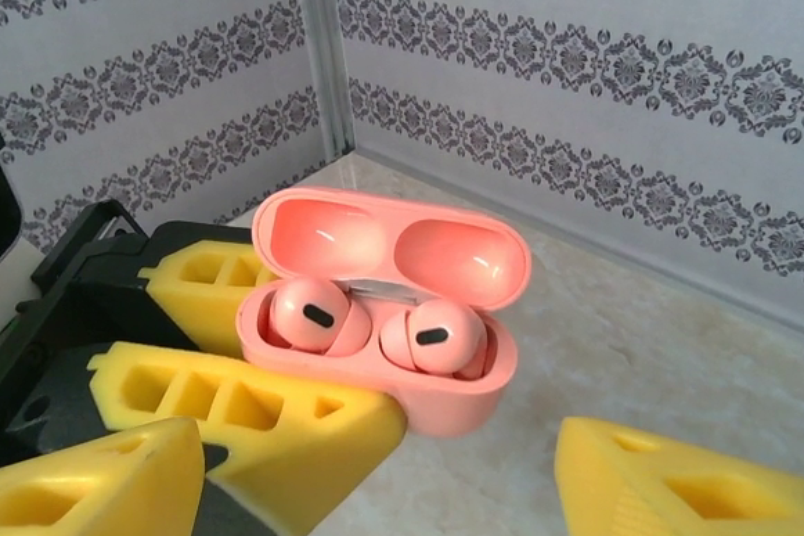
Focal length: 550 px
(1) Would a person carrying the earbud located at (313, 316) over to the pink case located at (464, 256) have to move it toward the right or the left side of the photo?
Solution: right
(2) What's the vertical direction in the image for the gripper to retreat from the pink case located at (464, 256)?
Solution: down
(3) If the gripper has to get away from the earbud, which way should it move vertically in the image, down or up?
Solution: down
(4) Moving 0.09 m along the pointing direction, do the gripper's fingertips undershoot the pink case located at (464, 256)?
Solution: no
